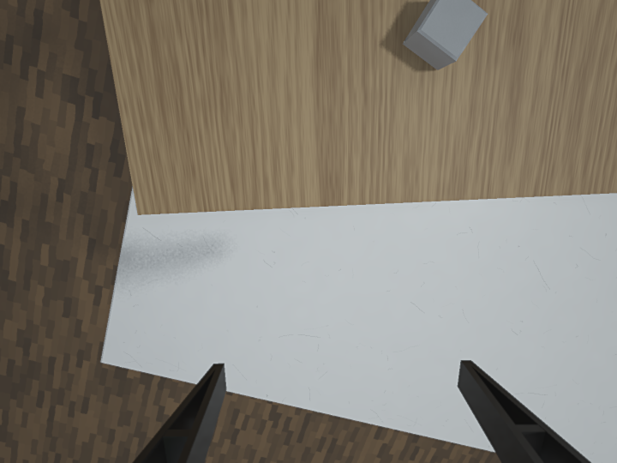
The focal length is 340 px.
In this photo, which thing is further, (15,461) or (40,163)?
(15,461)

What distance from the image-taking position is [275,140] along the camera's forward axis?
0.26 meters

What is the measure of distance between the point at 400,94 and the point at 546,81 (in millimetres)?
113

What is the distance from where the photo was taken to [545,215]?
0.29 meters

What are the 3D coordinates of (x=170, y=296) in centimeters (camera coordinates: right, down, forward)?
(-12.1, 5.7, 29.6)

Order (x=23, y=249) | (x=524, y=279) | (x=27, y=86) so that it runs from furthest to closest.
(x=23, y=249) > (x=27, y=86) > (x=524, y=279)

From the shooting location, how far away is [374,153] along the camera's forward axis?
0.27m

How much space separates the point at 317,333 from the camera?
31.1 centimetres

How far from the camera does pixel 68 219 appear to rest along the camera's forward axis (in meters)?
0.91

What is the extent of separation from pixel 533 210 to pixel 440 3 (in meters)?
0.18

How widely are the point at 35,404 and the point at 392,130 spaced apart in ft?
4.50

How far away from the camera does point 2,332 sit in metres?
0.99

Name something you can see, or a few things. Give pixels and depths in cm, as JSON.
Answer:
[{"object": "cube", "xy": [444, 31], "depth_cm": 21.7}]

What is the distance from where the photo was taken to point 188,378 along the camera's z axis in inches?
12.53

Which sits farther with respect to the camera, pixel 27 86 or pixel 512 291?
pixel 27 86

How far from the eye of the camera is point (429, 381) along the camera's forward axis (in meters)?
0.33

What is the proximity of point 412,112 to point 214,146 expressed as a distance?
0.512 feet

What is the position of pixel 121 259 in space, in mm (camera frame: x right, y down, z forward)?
(-159, 24, 285)
